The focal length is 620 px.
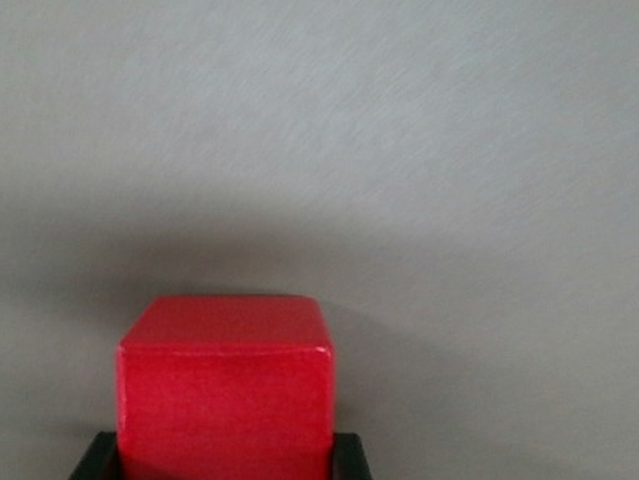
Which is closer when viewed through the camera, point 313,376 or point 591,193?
point 313,376

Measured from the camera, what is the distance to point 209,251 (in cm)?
17.5

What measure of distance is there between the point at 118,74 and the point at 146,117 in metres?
0.014

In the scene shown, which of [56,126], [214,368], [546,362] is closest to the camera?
[214,368]

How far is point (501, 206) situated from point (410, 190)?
0.027m

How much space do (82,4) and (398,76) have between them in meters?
0.088

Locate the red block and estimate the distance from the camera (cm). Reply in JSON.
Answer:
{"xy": [225, 402], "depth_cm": 14.1}

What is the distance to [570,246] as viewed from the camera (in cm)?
18.5

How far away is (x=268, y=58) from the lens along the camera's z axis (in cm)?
16.9

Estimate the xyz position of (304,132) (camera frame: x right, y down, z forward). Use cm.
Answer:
(-0.5, -3.0, 17.3)

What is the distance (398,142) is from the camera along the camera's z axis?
17.6cm

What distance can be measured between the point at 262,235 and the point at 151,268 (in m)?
0.033

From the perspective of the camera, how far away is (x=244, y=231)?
175 mm

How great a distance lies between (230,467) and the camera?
14.3 centimetres

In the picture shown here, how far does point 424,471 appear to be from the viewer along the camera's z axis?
0.626 feet

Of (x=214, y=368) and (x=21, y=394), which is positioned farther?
(x=21, y=394)

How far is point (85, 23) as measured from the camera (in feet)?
0.534

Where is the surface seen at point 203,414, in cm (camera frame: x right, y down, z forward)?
(-2.7, 4.0, 14.1)
